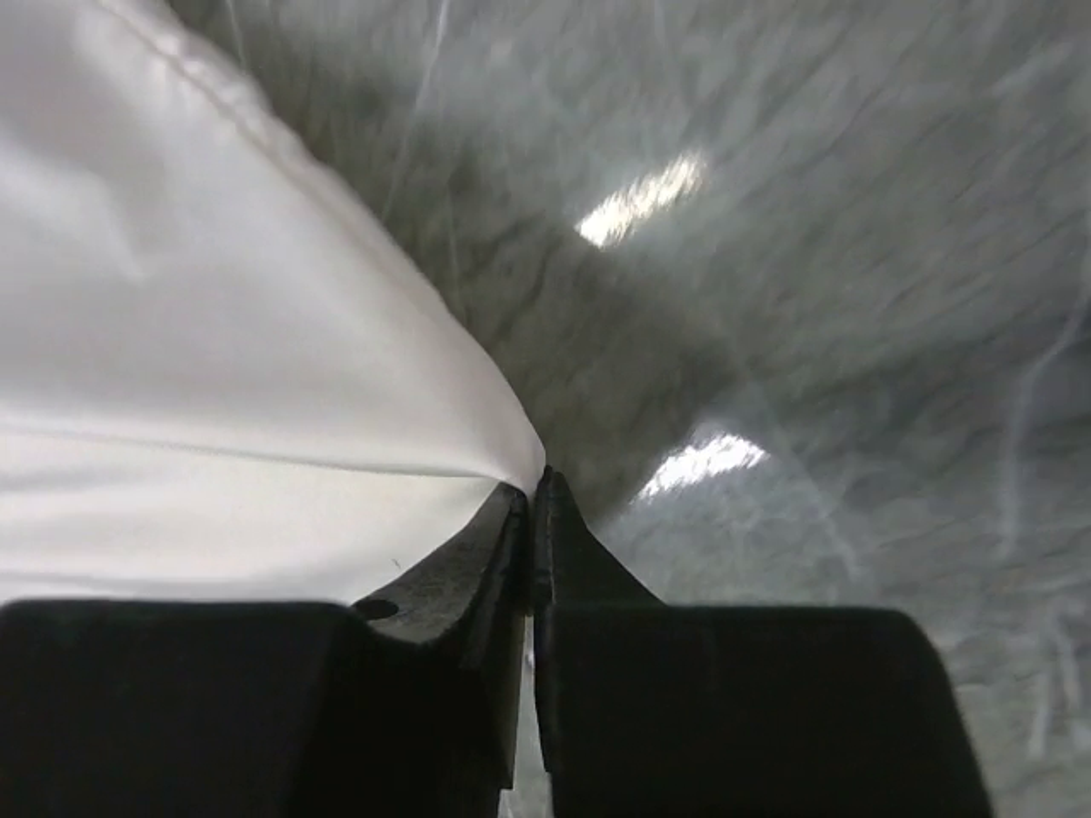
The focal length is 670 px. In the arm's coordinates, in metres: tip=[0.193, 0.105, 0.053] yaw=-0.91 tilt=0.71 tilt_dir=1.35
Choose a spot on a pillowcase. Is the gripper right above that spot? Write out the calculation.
Pillowcase: at (205, 392)
Spot straight below the gripper: (625, 417)
Error right in the picture ≈ -0.147 m
Error up in the picture ≈ -0.007 m (as if seen from straight overhead; perspective puts the point's pixel above the landing spot)
Picture right, in the arm's axes = (cos(yaw), sin(yaw)) = (cos(-0.91), sin(-0.91)) = (0.614, -0.790)
Picture up, in the arm's axes = (-sin(yaw), cos(yaw)) = (0.790, 0.614)
Move = error right · picture right + error up · picture up = -0.147 · (0.614, -0.790) + (-0.007) · (0.790, 0.614) = (-0.096, 0.112) m
New position = tip + move = (0.193, 0.105) + (-0.096, 0.112) = (0.097, 0.217) m
Length of the move = √((-0.096)² + 0.112²) = 0.148 m
Lined up (within 0.02 m)? 0.148 ≥ 0.02, so no
